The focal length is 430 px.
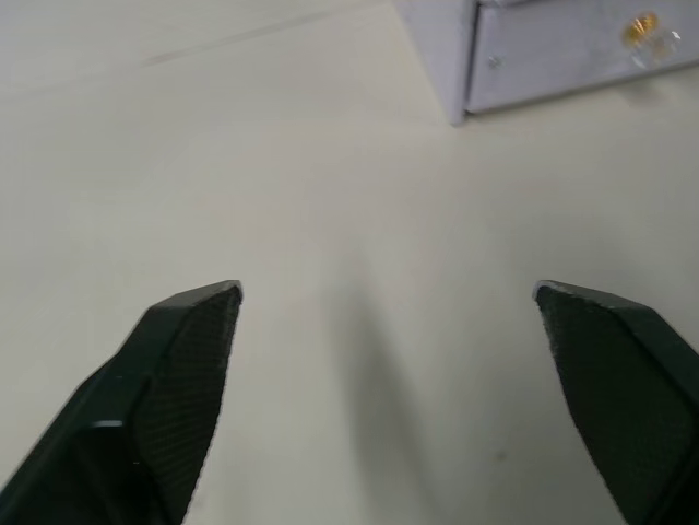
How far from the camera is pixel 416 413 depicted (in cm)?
15.5

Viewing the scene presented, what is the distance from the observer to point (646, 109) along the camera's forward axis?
0.21 metres

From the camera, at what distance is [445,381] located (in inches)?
6.22

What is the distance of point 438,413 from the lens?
0.15 meters

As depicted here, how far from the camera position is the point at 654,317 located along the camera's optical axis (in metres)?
0.07

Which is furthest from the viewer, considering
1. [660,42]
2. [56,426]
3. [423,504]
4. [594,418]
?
[660,42]

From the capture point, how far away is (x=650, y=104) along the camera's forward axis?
0.22 meters

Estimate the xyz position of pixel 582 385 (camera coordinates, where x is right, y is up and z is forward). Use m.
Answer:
(0.044, -0.024, 0.080)

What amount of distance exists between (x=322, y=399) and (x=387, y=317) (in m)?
0.04

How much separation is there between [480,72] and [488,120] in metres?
0.04

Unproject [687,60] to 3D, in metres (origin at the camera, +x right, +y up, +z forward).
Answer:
(0.166, 0.097, 0.206)

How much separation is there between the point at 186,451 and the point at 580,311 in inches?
2.93

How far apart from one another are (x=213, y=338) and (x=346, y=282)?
107 mm

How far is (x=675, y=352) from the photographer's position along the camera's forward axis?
63mm

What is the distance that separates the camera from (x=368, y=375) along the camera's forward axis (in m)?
0.17

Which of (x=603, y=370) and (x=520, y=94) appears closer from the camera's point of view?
(x=603, y=370)

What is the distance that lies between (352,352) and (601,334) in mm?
107

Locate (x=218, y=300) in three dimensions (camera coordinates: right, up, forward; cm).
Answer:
(-2.6, -0.8, 8.6)

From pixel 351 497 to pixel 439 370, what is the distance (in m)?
0.05

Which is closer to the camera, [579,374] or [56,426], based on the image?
[56,426]

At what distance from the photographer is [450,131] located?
0.22 meters

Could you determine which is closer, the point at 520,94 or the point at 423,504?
the point at 423,504

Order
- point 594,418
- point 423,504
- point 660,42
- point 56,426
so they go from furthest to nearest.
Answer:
point 660,42, point 423,504, point 594,418, point 56,426
